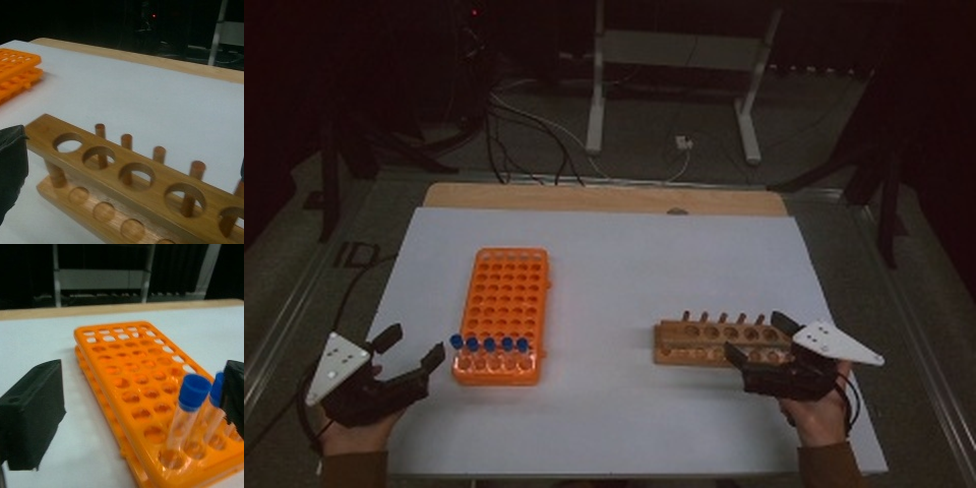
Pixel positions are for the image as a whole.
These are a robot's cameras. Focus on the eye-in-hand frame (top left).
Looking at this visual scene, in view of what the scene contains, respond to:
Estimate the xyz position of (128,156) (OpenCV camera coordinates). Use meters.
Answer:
(0.004, 0.023, 0.152)

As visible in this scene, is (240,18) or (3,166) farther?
(240,18)

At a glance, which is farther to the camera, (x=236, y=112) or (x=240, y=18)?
(x=240, y=18)

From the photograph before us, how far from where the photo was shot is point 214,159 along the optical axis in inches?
10.24

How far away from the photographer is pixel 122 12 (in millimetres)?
1483

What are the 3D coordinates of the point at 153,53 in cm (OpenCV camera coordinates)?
(30.3, -65.8, 213.2)

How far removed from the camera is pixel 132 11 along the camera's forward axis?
1.55m

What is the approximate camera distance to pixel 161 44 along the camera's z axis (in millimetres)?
2237

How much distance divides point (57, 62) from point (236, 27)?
147.4 centimetres

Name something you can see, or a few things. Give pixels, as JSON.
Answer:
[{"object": "wooden rack", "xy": [140, 183]}]

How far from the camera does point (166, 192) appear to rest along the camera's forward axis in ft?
0.43

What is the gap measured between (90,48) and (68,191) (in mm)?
488

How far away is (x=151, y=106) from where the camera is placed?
34.8cm

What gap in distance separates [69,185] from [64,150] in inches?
2.82

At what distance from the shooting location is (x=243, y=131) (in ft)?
0.97

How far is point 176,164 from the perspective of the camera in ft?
0.84

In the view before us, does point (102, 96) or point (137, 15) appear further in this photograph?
point (137, 15)

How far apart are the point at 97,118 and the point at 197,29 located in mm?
2055
